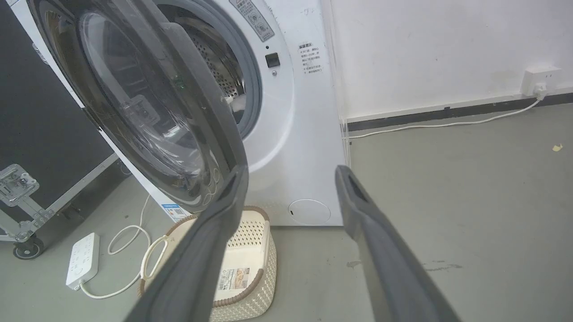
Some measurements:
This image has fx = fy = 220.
which nearer the grey gasket at 257,90 or the round hatch at 309,212: the grey gasket
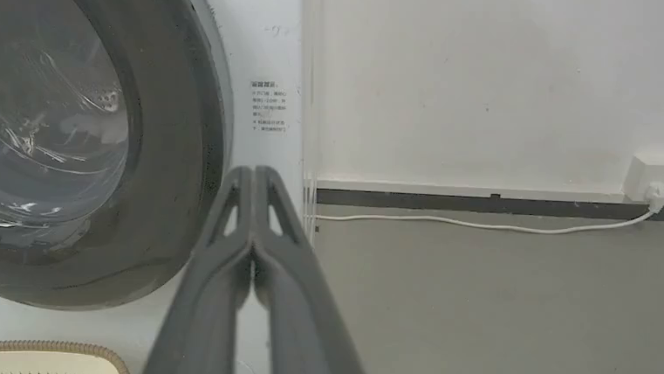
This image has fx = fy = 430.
which nearer the surface at 80,93 or the surface at 125,65: the surface at 125,65
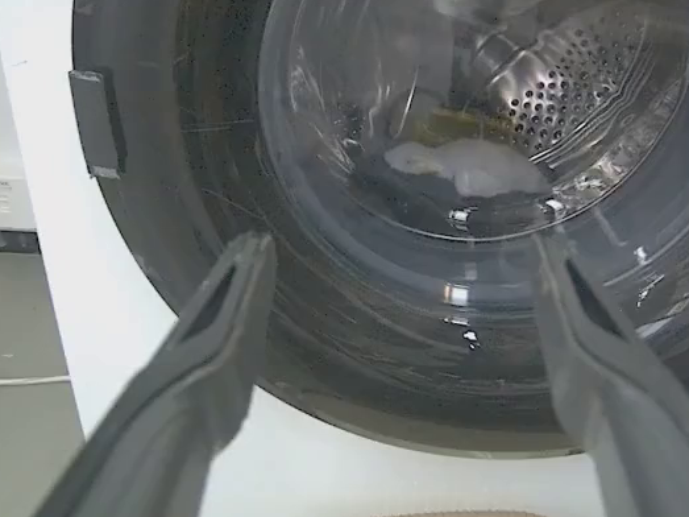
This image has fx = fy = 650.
which nearer the surface at 327,32 or the surface at 511,476: the surface at 327,32
